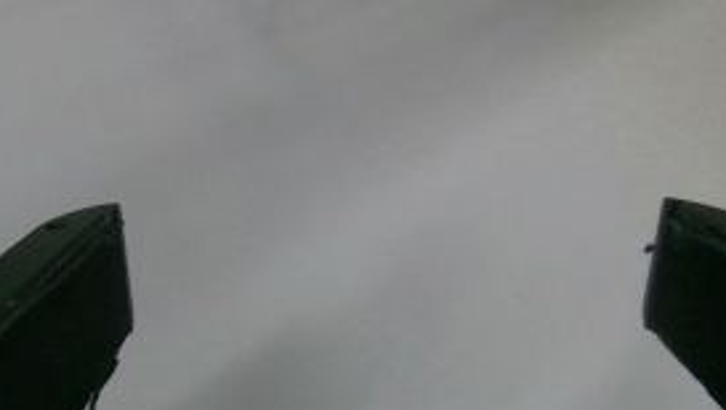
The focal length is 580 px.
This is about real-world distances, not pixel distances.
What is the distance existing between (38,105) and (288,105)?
81mm

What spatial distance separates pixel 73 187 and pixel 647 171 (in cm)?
18.2

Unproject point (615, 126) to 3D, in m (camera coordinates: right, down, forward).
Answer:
(0.088, -0.028, 0.207)

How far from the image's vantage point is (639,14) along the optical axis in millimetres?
249

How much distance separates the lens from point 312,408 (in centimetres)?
13.7

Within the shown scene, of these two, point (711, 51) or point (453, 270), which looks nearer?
point (453, 270)

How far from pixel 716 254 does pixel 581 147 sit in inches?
4.87

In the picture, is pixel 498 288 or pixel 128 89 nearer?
pixel 498 288

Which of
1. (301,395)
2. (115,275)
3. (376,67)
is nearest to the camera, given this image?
(115,275)

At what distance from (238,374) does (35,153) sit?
3.70 inches

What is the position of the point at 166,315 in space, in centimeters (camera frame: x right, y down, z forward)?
(-5.1, 2.8, 14.6)

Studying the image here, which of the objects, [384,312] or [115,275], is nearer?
[115,275]

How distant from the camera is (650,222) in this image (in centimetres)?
18.4

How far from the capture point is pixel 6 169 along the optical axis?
0.538ft

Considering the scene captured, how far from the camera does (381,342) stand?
0.149 meters

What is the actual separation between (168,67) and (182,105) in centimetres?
1.9

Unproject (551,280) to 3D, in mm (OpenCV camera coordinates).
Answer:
(53, 21, 167)

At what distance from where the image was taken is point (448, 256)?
16.7 centimetres

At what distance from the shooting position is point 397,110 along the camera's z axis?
198 millimetres

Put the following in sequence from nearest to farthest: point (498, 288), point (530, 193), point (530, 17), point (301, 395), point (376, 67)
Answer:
point (301, 395)
point (498, 288)
point (530, 193)
point (376, 67)
point (530, 17)

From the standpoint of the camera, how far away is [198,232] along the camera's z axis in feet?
0.526

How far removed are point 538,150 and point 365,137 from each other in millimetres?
58

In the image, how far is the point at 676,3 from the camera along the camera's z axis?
10.10 inches
